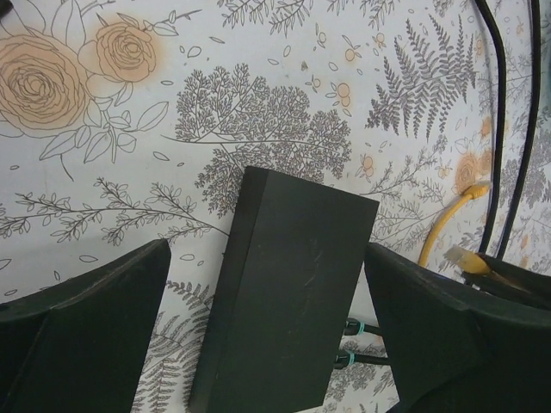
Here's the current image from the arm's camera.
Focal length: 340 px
range to the switch located at 285,300 (millimetres): 209
the spot at pixel 449,32 distance from viewpoint (millimetres): 287
camera depth of the spot at pixel 299,385 (millimetres): 233
camera range to the spot at pixel 18,204 (millimetres): 146
the switch located at 285,300 to the spot at pixel 299,385 straight line (millimetres): 70
the spot at pixel 400,171-the spot at pixel 164,107 closer to camera: spot at pixel 164,107
